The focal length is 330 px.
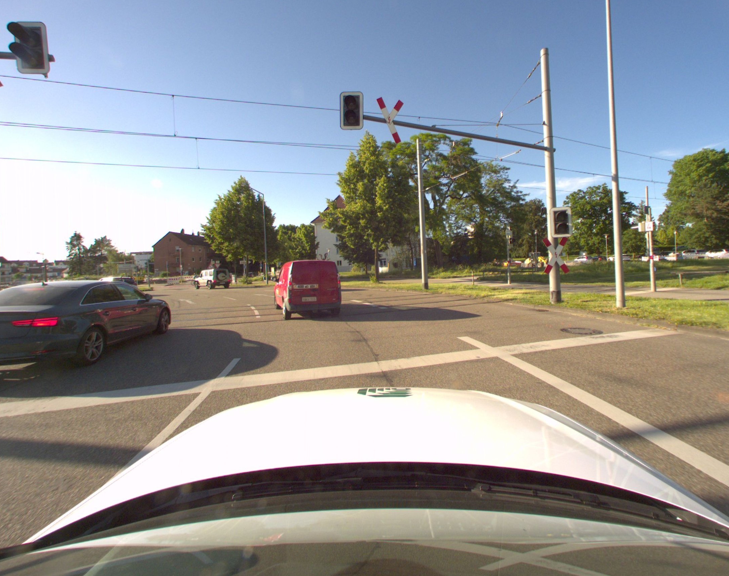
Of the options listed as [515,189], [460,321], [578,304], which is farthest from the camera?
[515,189]

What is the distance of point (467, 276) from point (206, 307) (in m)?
22.1

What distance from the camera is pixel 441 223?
28.8 m

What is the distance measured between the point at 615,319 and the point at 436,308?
16.0 ft

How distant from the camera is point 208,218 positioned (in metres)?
36.4

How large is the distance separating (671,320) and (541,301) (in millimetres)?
4382

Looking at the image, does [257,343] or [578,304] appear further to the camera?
[578,304]

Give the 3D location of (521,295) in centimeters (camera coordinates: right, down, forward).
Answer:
(660, 31, 1340)

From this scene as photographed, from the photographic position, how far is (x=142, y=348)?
22.6ft

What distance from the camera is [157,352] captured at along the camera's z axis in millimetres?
6520

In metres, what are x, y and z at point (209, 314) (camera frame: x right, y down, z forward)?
(-5.42, 0.88, 11.85)

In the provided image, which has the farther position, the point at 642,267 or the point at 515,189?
the point at 515,189

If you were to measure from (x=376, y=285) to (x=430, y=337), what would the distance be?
16.0 m

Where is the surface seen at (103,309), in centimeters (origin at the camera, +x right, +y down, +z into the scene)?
(-458, 35, 602)

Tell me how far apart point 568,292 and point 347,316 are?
10.9 meters

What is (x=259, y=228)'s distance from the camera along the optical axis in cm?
3618

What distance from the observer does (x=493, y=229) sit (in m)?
34.5

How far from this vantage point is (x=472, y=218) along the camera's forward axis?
36115 millimetres

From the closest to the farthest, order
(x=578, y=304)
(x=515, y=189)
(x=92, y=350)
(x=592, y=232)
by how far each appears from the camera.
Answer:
1. (x=92, y=350)
2. (x=578, y=304)
3. (x=515, y=189)
4. (x=592, y=232)

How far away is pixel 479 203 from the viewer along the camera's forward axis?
32578 mm

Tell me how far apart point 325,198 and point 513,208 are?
22942 mm

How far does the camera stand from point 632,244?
57319mm

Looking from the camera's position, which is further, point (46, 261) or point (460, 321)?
point (46, 261)
